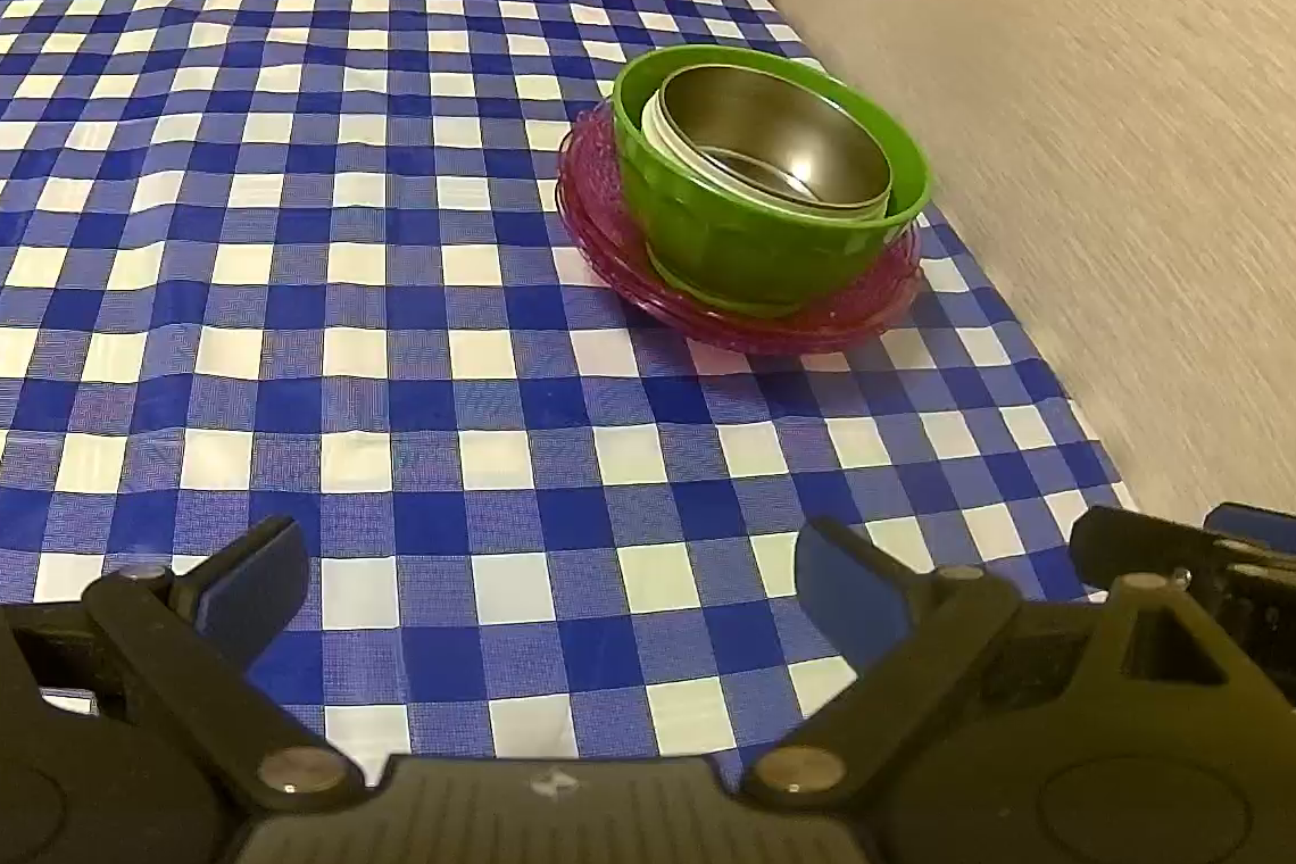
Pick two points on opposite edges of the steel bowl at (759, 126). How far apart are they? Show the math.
Actual size: about 11.7 cm
Edges: (663, 84), (891, 188)
Size in the image = sqrt((891 - 663)^2 + (188 - 84)^2) = 251 px
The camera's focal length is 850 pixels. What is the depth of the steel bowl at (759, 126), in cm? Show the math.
Distance from the camera = focal length * actual size / size in the image = 850 * 11.7 / 251 = 39.6 cm
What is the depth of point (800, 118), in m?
0.407
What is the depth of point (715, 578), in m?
0.312
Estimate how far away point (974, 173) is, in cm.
49.6
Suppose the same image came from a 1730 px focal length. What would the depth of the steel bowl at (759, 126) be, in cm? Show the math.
Distance from the camera = focal length * actual size / size in the image = 1730 * 11.7 / 251 = 80.6 cm
